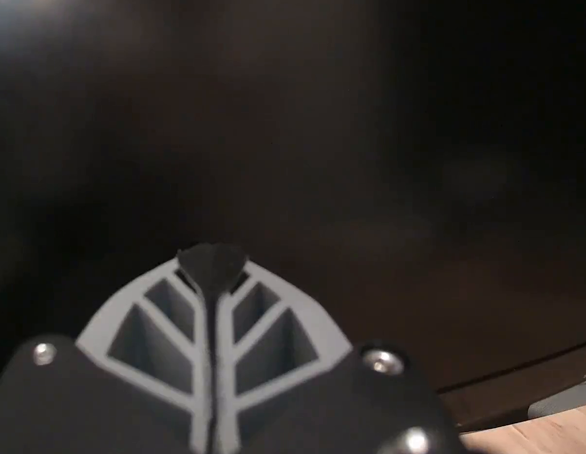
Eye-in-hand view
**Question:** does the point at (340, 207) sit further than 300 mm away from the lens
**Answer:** No

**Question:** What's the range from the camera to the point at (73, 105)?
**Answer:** Approximately 125 mm

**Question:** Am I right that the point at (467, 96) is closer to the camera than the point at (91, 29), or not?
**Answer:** No

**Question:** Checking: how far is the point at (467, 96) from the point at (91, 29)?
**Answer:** Approximately 142 mm

